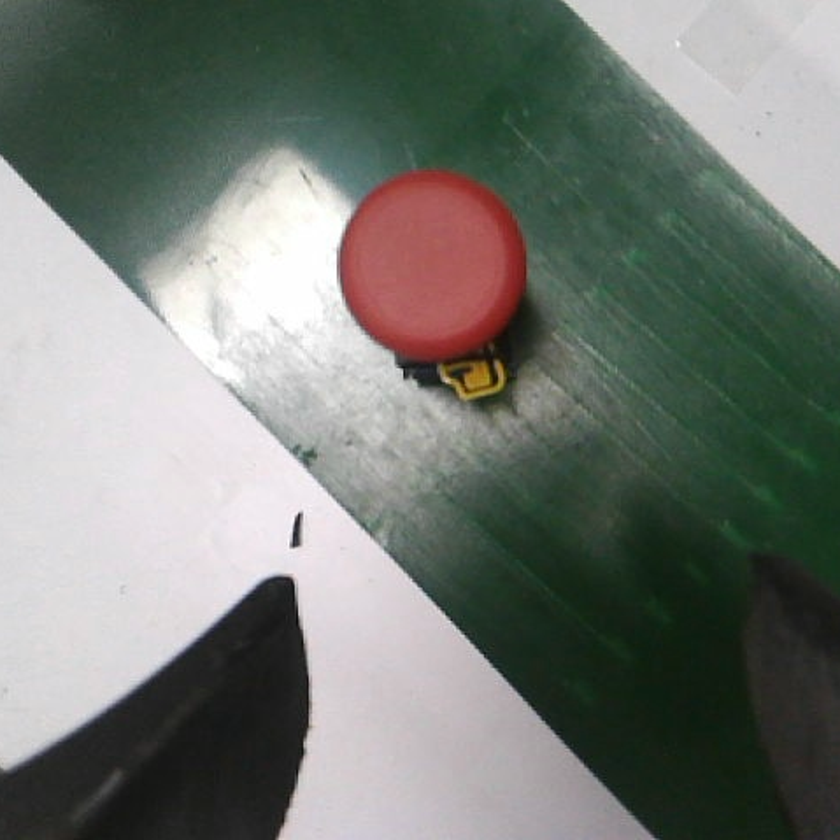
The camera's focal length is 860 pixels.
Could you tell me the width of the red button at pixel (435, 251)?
3.5 centimeters
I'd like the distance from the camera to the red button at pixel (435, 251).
16.2 centimeters
